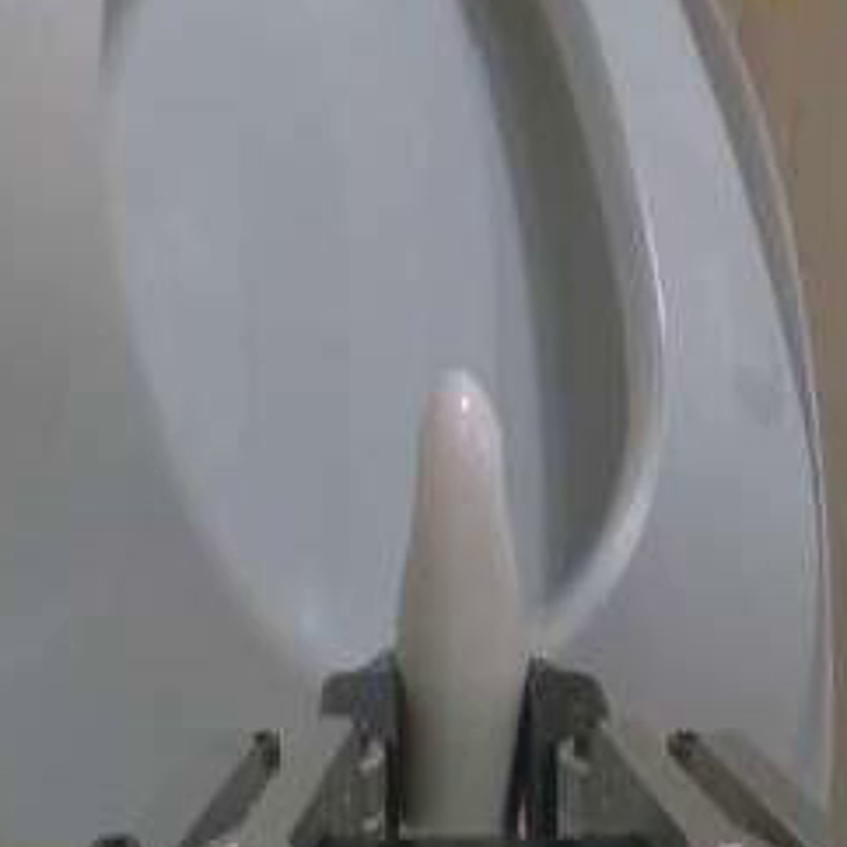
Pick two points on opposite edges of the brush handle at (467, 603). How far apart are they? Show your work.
Actual span ≈ 2.0 cm
Edge pixels: (404, 603), (523, 603)
Apparent span = 523 - 404 = 119 px
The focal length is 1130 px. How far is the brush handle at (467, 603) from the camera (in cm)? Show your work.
Distance from the camera = focal length · actual span / apparent span = 1130 · 2.0 / 119 = 19.0 cm
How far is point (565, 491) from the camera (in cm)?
40.1
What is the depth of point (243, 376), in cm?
36.4
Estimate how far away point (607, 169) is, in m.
0.422
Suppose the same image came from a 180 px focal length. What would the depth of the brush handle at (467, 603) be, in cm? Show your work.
Distance from the camera = focal length · actual span / apparent span = 180 · 2.0 / 119 = 3.0 cm
